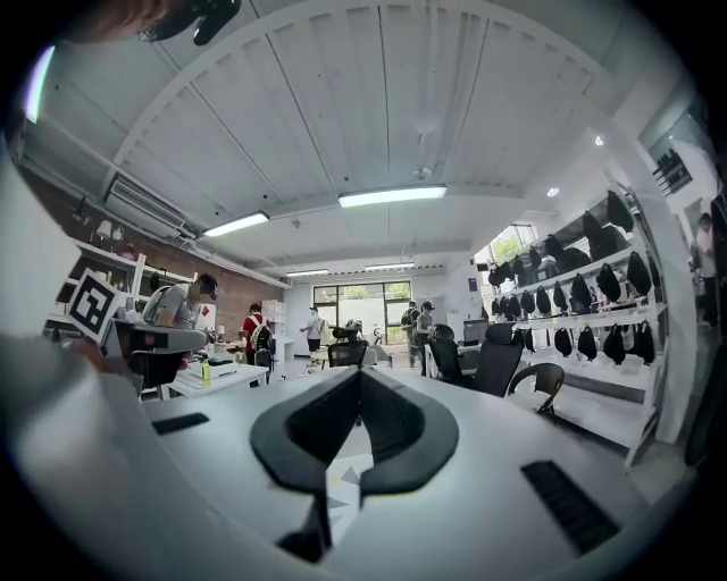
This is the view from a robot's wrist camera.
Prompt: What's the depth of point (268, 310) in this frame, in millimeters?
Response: Looks like 4609 mm.

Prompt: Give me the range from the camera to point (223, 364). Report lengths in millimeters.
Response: The camera is 1056 mm from point (223, 364).

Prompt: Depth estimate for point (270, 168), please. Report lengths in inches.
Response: It's 62.5 in away.

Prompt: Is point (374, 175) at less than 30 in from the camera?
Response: Nope.

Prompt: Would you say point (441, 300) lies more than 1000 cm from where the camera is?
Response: Nope.

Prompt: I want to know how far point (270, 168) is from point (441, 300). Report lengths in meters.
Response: Straight line: 4.911 m.

